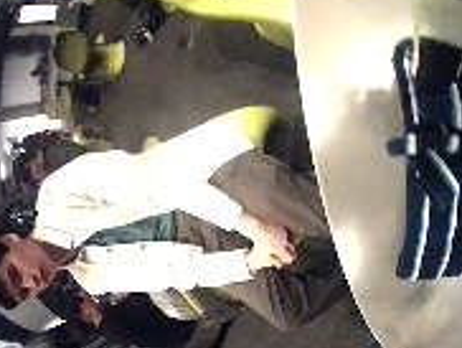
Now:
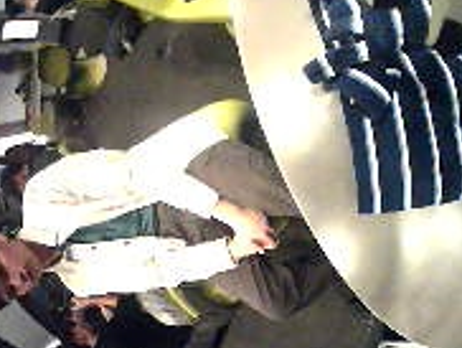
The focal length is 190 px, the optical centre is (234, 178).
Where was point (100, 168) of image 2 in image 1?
[120, 171]
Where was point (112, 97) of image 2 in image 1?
[131, 85]
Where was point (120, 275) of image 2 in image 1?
[134, 277]
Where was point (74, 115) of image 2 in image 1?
[91, 101]
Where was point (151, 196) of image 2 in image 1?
[171, 205]
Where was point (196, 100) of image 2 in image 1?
[219, 96]
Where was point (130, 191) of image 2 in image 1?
[151, 198]
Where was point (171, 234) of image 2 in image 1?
[188, 241]
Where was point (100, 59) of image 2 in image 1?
[119, 47]
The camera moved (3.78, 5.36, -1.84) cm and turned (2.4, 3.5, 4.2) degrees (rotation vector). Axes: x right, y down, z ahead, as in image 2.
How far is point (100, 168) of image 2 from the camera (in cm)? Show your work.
Same point in image 1: (120, 171)
Lens distortion: too large to triangulate
Estimated depth ≈ 44.8 cm
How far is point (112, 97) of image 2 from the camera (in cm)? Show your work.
Same point in image 1: (131, 85)
Lens distortion: too large to triangulate
Estimated depth ≈ 177.0 cm
